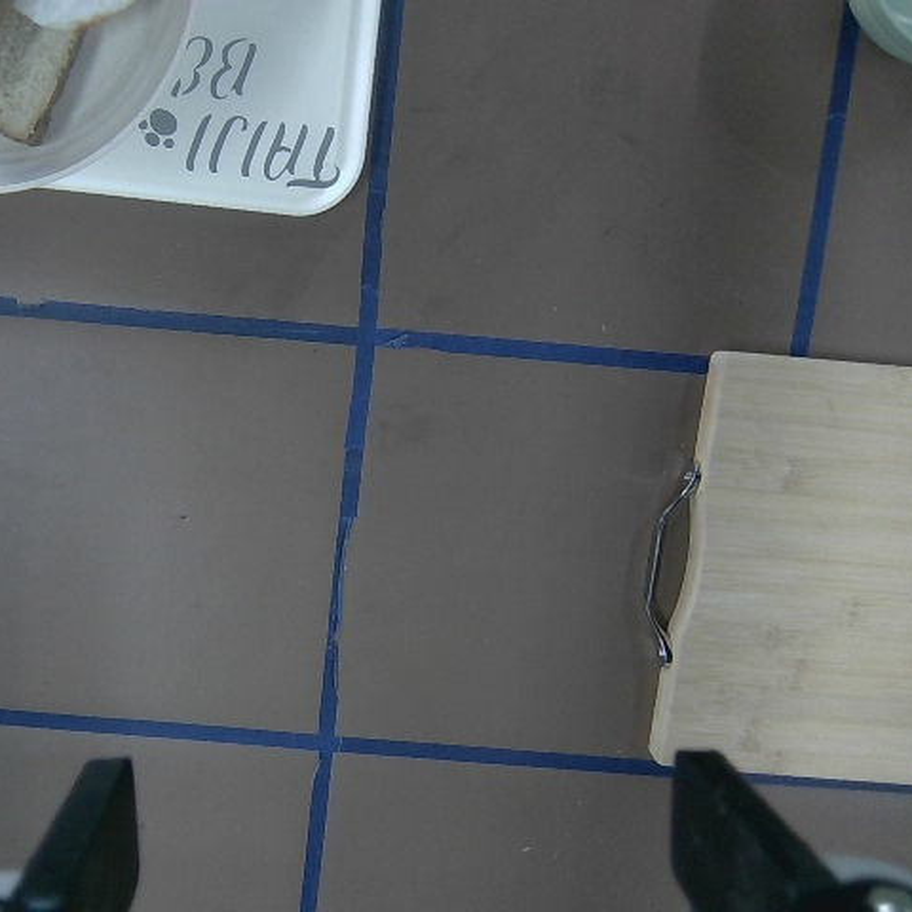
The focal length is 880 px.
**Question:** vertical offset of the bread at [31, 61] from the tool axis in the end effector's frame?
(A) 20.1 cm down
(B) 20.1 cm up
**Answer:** (B) 20.1 cm up

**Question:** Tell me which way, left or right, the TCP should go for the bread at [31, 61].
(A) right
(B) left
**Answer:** (B) left

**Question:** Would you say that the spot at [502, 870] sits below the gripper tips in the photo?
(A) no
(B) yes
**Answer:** (B) yes

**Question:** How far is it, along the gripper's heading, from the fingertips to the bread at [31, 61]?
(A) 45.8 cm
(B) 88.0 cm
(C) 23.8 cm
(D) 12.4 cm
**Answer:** (C) 23.8 cm

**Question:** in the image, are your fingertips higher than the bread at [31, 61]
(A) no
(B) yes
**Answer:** (A) no

